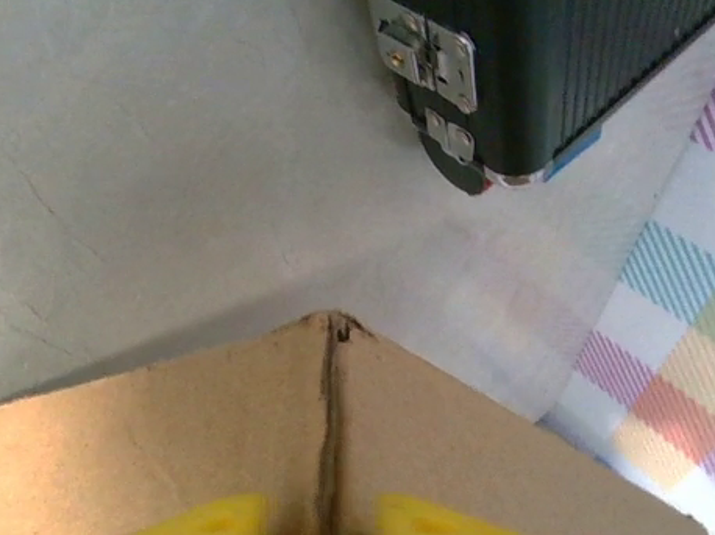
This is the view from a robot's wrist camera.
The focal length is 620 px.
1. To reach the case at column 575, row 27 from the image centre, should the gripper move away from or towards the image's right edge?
Towards
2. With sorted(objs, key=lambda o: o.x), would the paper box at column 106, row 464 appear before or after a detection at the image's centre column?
Before
